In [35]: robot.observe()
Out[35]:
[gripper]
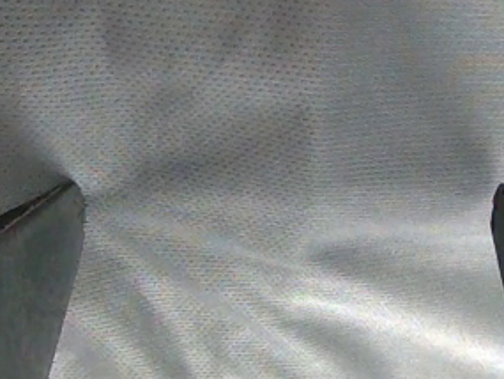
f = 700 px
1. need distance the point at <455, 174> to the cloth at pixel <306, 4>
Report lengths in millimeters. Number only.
60
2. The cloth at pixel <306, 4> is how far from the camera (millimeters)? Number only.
136
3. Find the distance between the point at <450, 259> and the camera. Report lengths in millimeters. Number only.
185
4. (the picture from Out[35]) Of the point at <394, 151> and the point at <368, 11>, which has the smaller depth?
point at <368, 11>
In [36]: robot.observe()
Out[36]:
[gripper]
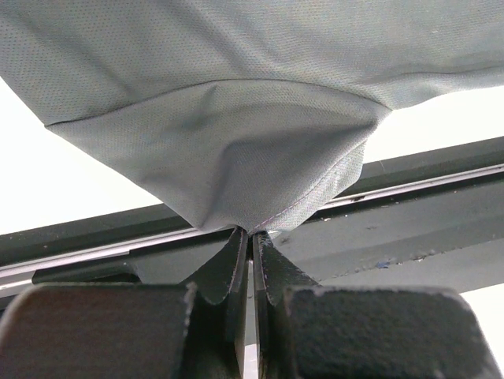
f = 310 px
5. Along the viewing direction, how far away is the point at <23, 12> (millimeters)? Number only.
124
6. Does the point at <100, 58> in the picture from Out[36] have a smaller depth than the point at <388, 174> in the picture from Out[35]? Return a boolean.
true
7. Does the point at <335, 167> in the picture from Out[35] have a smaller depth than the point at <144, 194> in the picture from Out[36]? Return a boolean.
true
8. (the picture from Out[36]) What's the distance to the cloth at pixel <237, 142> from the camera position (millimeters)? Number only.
174
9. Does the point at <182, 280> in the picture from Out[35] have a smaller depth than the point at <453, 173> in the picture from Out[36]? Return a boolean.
true
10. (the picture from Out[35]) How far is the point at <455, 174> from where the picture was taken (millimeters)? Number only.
168
